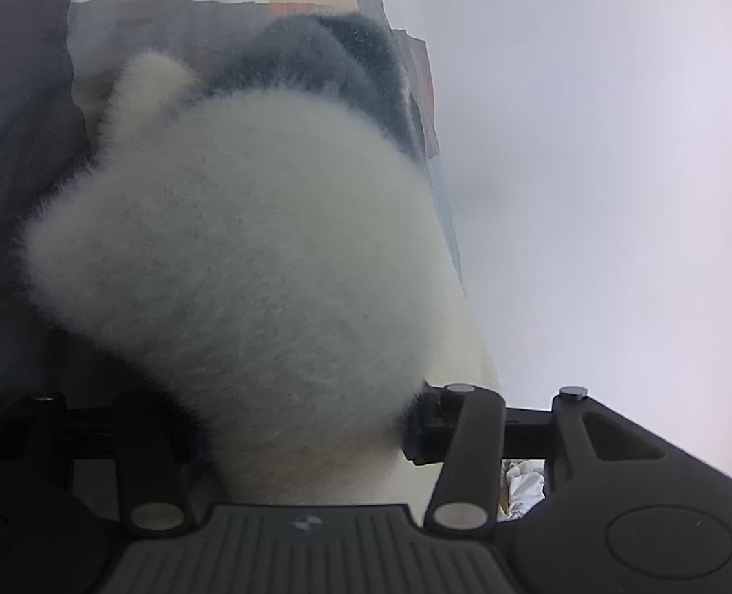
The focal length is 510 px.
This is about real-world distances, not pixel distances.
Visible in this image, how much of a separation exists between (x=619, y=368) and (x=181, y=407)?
1413mm

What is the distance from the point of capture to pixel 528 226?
1216mm

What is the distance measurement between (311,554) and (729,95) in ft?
4.48

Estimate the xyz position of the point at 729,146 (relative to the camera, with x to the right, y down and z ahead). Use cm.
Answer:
(90.9, -33.8, 100.3)

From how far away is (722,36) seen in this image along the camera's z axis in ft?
2.96

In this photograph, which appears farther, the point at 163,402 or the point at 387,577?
the point at 163,402

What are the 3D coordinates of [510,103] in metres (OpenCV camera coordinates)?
(0.344, -0.442, 1.114)

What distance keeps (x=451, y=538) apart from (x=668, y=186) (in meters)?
1.29

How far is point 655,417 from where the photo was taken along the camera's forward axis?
132.2cm

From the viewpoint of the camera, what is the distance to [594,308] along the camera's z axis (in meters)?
1.25

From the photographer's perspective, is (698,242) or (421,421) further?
(698,242)

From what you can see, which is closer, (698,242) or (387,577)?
(387,577)

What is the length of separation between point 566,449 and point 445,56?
119.0cm

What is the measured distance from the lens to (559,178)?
1.16 meters

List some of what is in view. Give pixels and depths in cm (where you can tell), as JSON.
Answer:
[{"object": "fluffy white garment", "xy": [243, 260]}, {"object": "white wall", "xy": [656, 157], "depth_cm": 107.1}]

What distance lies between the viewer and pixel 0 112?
0.253 ft

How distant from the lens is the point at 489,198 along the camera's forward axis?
1213 millimetres

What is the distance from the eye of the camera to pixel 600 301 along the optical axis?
1.24 m
